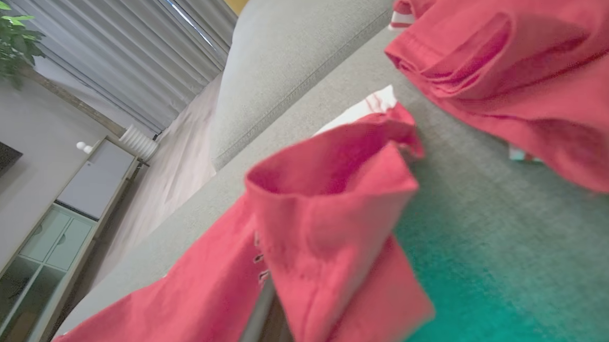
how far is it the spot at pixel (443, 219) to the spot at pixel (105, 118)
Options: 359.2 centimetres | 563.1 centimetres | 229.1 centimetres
359.2 centimetres
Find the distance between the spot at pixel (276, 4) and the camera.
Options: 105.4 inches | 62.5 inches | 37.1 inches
37.1 inches
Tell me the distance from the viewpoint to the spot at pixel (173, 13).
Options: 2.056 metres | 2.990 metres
2.990 metres
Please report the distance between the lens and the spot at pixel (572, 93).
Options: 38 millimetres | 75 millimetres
75 millimetres
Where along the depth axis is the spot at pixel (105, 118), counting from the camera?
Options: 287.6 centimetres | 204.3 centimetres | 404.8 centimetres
287.6 centimetres
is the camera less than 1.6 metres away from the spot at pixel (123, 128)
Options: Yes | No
No
